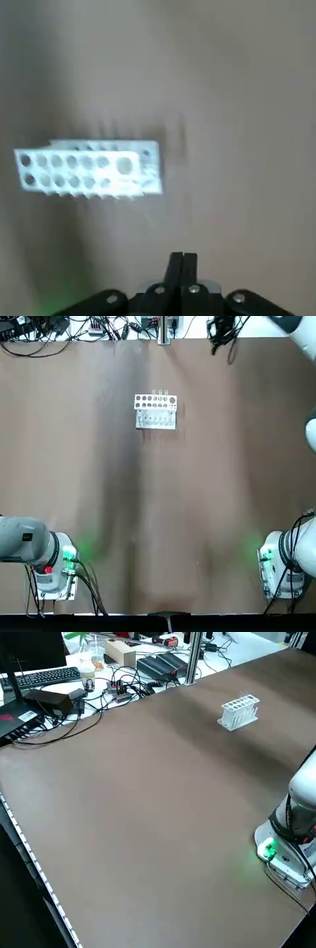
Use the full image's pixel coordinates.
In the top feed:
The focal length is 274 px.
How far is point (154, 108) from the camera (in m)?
0.48
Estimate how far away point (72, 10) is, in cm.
46.4
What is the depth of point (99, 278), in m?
0.61
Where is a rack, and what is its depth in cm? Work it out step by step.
Pixel: (90, 172)
Edge pixels: (17, 168), (160, 168)
Size in the image = 160 − 17 = 143 px
Real size ≈ 23.9 cm
Depth = focal length × real size / size in the image = 274 × 23.9 / 143 = 45.8 cm
